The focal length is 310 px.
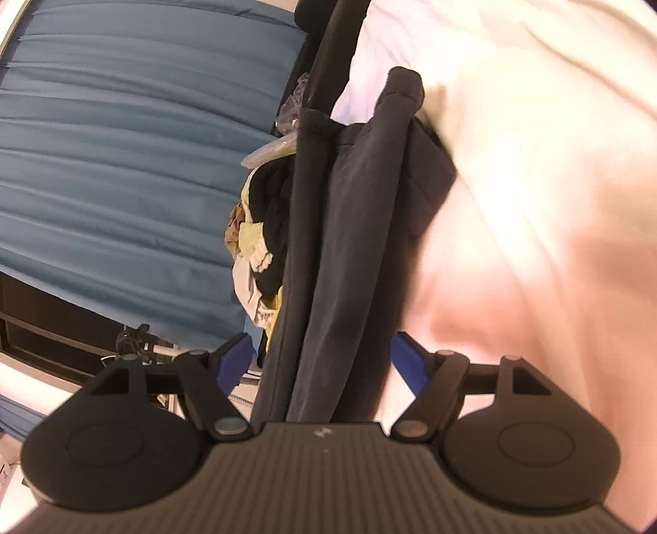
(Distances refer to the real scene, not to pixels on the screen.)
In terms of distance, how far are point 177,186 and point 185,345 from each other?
722 millimetres

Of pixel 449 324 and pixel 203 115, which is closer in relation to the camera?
pixel 449 324

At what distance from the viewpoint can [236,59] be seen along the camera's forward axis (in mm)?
1199

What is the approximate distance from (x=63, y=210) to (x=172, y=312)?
0.784m

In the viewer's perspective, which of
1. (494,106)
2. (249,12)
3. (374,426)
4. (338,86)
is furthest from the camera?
(249,12)

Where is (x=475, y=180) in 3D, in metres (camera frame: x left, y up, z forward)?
(-0.092, 0.052, 0.165)

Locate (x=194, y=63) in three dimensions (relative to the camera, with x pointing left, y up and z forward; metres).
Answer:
(0.616, 0.966, 1.134)

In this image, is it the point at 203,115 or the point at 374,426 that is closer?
the point at 374,426

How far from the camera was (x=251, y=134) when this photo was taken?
1285 mm

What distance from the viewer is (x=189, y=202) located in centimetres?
130.7

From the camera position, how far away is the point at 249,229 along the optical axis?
1.034m

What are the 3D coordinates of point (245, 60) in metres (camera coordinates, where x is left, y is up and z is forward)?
(0.381, 1.001, 1.217)

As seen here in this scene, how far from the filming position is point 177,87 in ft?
3.724

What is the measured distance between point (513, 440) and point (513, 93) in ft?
0.615

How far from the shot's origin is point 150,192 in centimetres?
123.2

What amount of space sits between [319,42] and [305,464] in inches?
63.69

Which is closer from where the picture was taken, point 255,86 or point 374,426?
point 374,426

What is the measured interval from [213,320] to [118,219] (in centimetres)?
68.5

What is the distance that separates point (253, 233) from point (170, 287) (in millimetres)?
646

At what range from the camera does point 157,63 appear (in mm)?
1067

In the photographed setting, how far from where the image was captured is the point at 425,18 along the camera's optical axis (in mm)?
230

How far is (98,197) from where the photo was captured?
1.135m

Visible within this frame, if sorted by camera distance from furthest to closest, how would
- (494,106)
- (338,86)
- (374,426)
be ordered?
(338,86), (494,106), (374,426)
